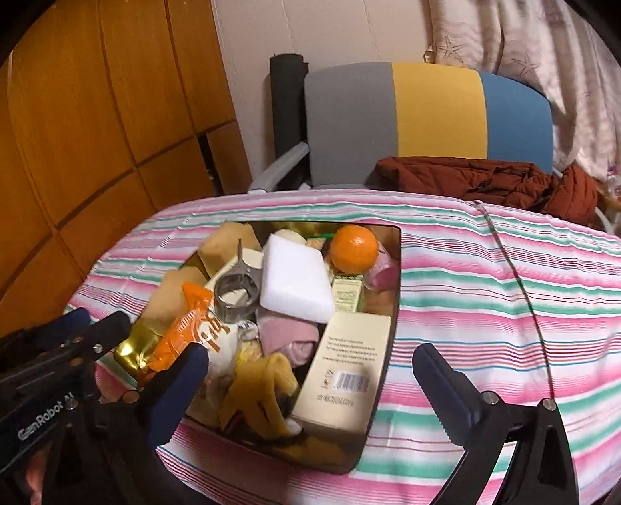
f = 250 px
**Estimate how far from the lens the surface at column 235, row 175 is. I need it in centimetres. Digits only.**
131.7

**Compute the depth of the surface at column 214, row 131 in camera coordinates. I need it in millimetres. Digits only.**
1085

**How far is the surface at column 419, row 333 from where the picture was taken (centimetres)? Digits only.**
22.2

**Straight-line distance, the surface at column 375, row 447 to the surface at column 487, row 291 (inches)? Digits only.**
8.7

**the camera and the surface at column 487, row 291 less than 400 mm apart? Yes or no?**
yes

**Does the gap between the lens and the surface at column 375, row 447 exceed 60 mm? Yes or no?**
yes

